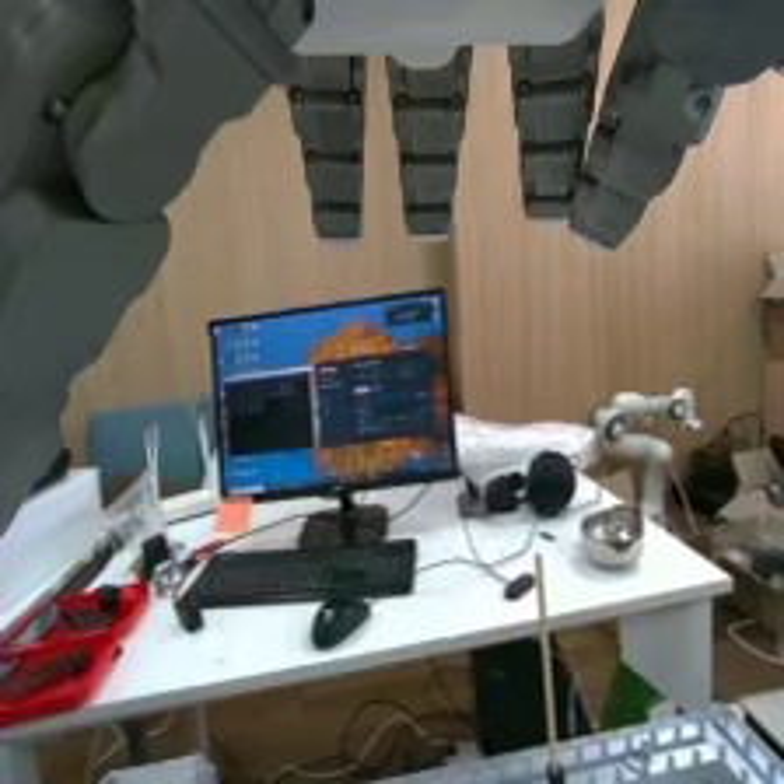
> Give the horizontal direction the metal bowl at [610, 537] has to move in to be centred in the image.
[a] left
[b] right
[a] left
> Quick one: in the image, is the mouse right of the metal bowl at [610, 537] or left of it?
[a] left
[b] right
[a] left
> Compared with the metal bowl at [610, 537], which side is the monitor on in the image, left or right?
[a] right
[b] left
[b] left
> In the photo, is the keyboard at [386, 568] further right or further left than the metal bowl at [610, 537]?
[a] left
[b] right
[a] left
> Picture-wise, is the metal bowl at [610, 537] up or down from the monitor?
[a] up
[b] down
[b] down
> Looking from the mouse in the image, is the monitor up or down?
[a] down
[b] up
[b] up
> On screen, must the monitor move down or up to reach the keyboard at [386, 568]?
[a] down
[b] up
[a] down
